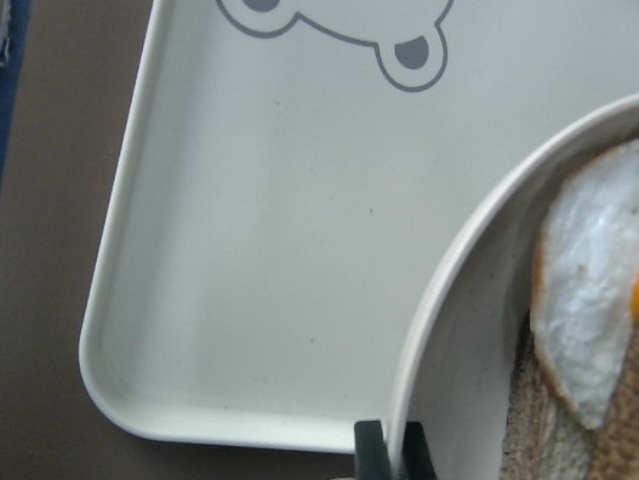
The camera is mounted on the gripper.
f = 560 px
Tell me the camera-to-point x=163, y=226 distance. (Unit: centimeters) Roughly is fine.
21 cm
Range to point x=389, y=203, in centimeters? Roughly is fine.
25 cm
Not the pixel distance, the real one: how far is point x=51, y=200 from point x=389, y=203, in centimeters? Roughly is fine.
13 cm
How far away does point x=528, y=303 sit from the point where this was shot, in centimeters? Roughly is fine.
17 cm
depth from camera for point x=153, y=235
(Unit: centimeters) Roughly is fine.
21 cm
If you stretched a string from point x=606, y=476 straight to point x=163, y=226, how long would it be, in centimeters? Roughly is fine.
17 cm
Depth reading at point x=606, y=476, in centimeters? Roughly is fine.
13 cm
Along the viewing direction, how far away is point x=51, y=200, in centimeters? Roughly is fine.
20 cm
